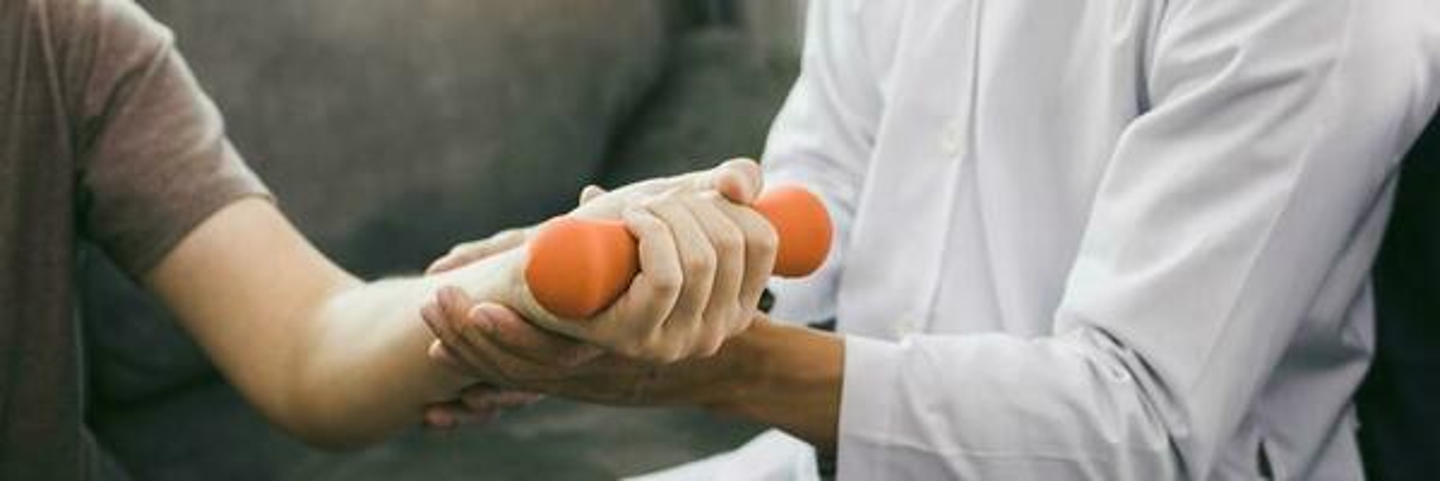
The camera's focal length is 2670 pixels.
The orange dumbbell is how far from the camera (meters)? I'd say 1.49 meters.
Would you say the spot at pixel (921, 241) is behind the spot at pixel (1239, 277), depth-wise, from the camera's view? Yes.
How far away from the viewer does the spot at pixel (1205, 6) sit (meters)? 1.79 meters, roughly.
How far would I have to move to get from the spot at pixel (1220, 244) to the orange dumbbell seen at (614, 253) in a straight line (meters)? Just about 0.48 meters.
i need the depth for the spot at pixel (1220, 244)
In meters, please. Maybe 1.76 meters.
